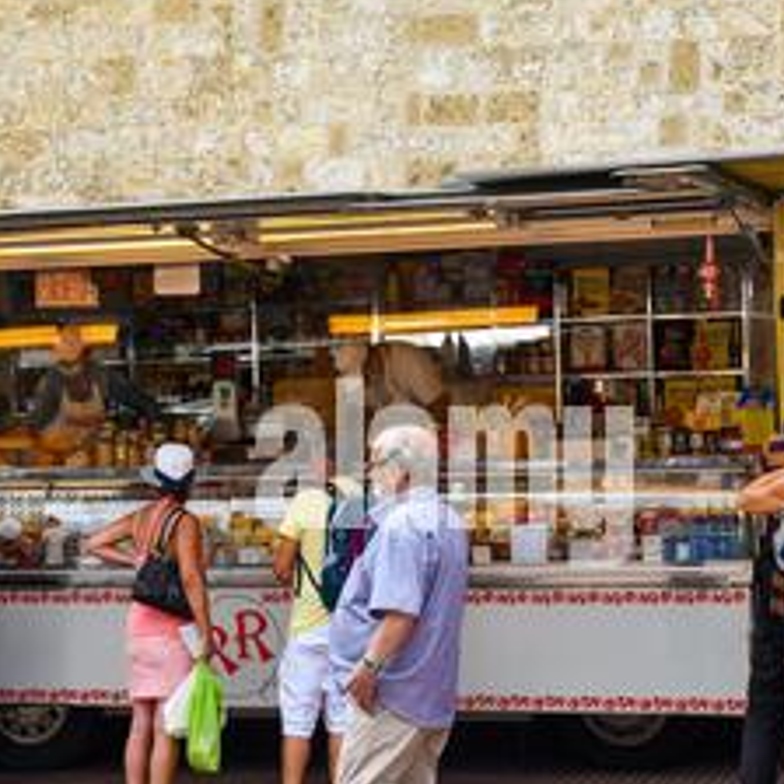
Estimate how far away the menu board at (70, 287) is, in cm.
1137.5
